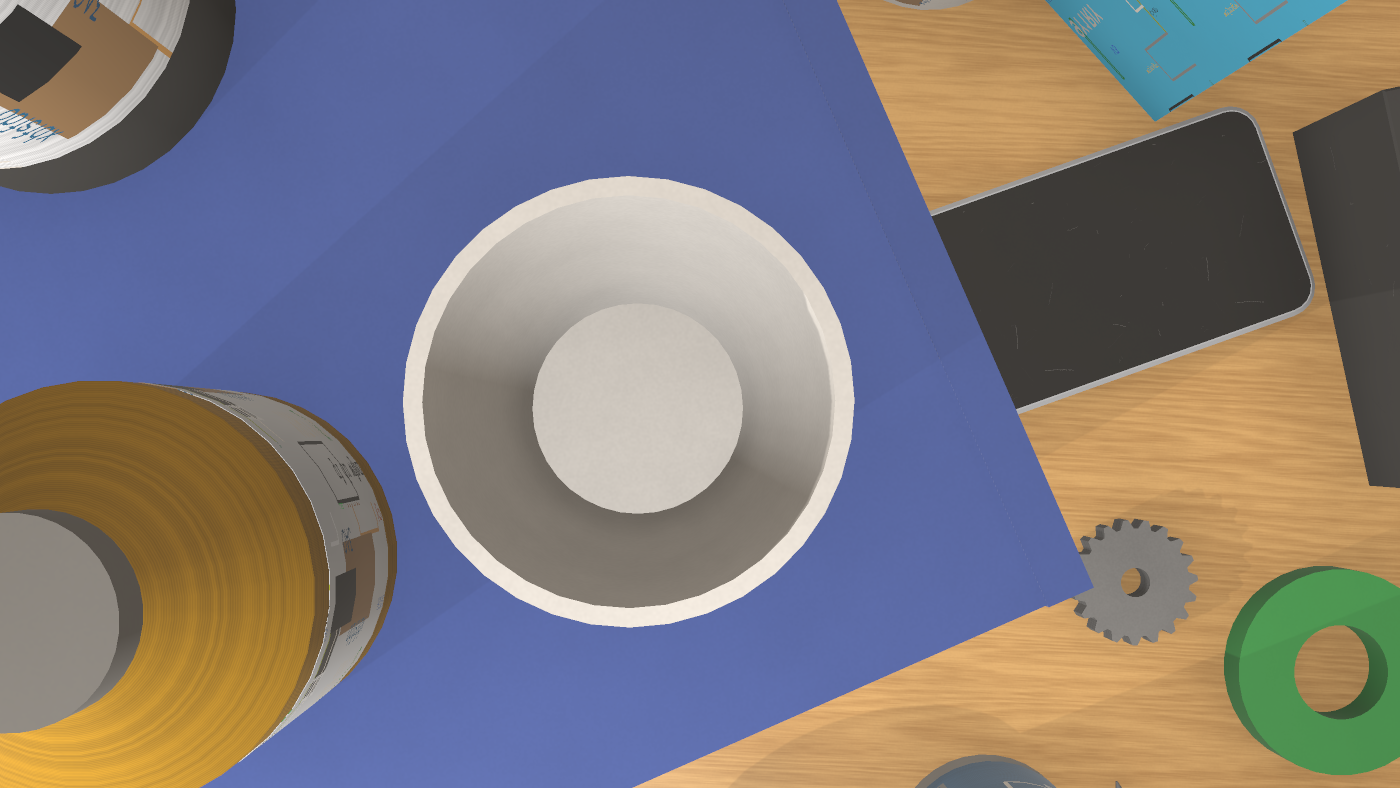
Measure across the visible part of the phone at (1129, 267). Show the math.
True span: about 7.6 cm
Opposite edges: (1089, 154), (1163, 362)
Span in the image = sqrt((1163 - 1089)^2 + (362 - 154)^2) = 221 px
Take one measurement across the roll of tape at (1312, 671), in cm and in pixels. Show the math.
True span: about 6.9 cm
Opposite edges: (1312, 566), (1312, 770)
Span in the image = 770 - 566 = 204 px
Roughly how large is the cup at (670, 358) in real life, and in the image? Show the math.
True span: about 7.0 cm
Opposite edges: (469, 560), (787, 242)
Span in the image = sqrt((787 - 469)^2 + (560 - 242)^2) = 450 px
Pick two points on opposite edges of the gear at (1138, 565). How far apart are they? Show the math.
True span: about 4.2 cm
Opposite edges: (1126, 642), (1145, 521)
Span in the image = sqrt((1145 - 1126)^2 + (642 - 521)^2) = 122 px
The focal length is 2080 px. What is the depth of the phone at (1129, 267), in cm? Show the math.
Depth = focal length * true span / span in the image = 2080 * 7.6 / 221 = 71.5 cm
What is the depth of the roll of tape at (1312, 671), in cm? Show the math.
Depth = focal length * true span / span in the image = 2080 * 6.9 / 204 = 70.4 cm
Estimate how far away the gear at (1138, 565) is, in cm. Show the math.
Depth = focal length * true span / span in the image = 2080 * 4.2 / 122 = 71.6 cm
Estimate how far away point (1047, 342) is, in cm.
71.8
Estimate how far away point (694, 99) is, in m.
0.432
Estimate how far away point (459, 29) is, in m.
0.431
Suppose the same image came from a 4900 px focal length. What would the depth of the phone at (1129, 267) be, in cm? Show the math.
Depth = focal length * true span / span in the image = 4900 * 7.6 / 221 = 168.5 cm
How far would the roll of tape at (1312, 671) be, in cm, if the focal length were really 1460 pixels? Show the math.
Depth = focal length * true span / span in the image = 1460 * 6.9 / 204 = 49.4 cm
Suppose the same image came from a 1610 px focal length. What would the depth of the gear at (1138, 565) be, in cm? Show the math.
Depth = focal length * true span / span in the image = 1610 * 4.2 / 122 = 55.4 cm
